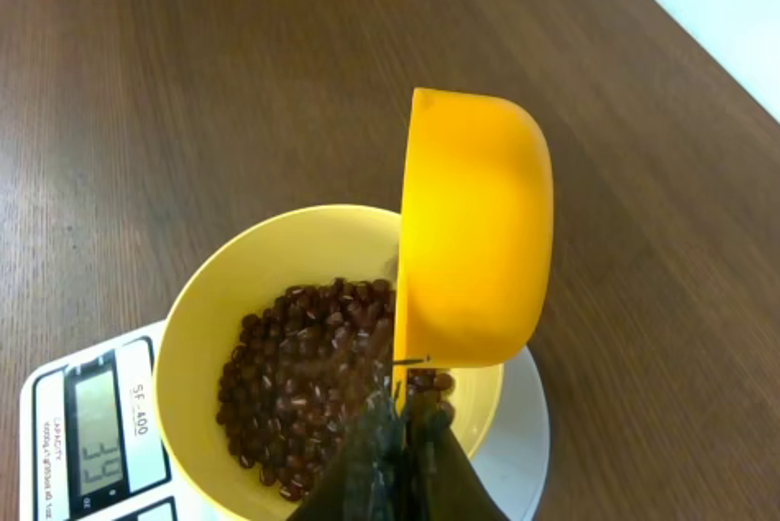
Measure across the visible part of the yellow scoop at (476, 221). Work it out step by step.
True size ≈ 6.2 cm
Endpoints: (468, 366), (483, 97)
Size in pixels = sqrt((483 - 468)^2 + (366 - 97)^2) = 269 px
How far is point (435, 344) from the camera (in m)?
0.112
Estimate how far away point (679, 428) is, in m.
0.258
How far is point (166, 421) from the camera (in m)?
0.171
